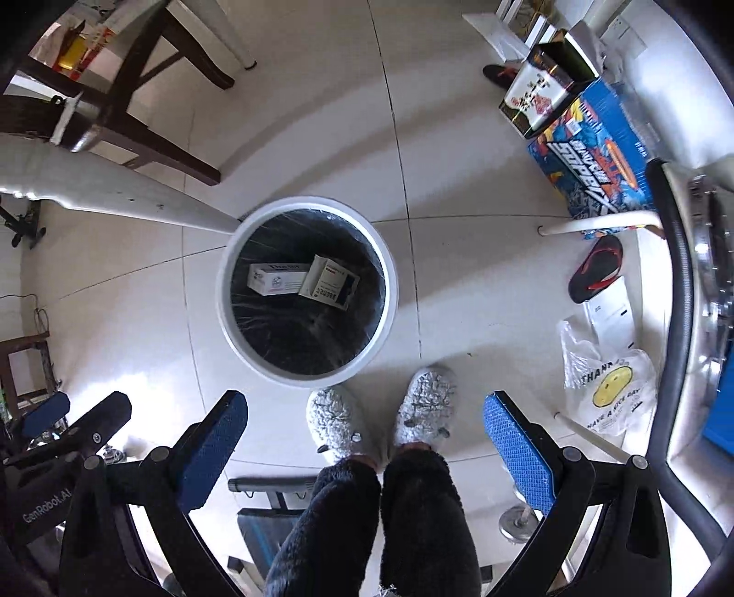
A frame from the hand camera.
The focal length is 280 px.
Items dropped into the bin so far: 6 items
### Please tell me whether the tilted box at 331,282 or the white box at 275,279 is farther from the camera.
The tilted box, by depth.

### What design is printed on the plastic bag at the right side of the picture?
a yellow smiley face

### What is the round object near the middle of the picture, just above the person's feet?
It is a white bin with a dark liner.

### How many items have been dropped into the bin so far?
So far, 6 items have been dropped into the bin.

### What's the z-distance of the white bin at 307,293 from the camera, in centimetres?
Looks like 45.9 cm.

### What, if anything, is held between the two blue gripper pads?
nothing

